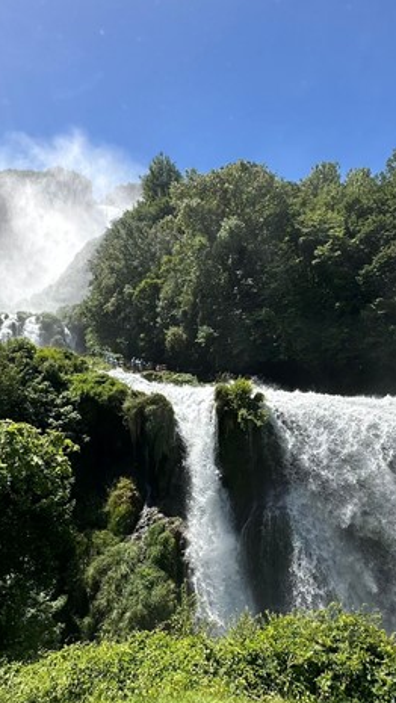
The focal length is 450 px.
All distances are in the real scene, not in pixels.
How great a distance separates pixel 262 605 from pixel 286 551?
141 centimetres

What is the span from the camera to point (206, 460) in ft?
41.7

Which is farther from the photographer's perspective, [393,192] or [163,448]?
[393,192]

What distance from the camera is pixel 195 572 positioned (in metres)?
10.3

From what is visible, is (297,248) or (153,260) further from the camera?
(153,260)

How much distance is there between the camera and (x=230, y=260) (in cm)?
2715

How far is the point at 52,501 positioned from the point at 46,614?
1.79 m

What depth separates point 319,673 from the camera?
4.97m

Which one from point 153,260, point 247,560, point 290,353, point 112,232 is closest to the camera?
point 247,560

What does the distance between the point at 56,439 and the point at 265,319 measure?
1773 centimetres

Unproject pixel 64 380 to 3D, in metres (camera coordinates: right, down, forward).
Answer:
(-3.99, 0.89, 13.77)

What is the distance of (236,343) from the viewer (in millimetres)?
25276

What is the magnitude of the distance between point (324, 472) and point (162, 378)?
446 inches

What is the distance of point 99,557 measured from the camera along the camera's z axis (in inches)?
382

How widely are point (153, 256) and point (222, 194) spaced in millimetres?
9031

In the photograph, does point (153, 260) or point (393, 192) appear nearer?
point (393, 192)

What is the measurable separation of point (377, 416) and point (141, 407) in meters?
6.69

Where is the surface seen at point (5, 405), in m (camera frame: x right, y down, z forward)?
(-5.03, 1.45, 12.07)

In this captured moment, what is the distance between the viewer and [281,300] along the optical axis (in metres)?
24.9

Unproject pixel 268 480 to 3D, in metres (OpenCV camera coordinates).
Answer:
(1.96, 3.58, 12.31)

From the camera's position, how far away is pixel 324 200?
26.3 meters

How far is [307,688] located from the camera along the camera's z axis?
483 cm

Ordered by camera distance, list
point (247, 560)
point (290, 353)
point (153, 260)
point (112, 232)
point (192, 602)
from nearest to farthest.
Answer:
1. point (192, 602)
2. point (247, 560)
3. point (290, 353)
4. point (153, 260)
5. point (112, 232)
